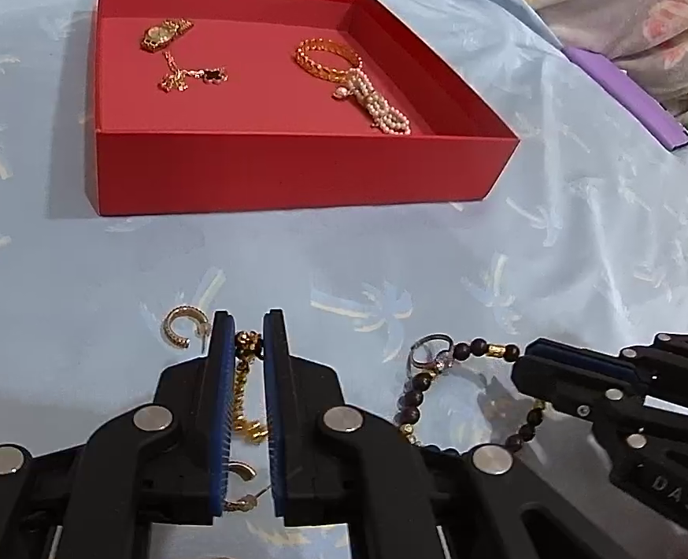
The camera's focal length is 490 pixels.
Determine whether point 137,350 is positioned farther from the camera than point 186,45. Return a boolean.
=> false
Is point 505,327 set back farther from the camera than point 371,377? Return a boolean.
=> true
Which is closer to where the photo was taken from, point 593,452 or point 308,113?
=> point 593,452
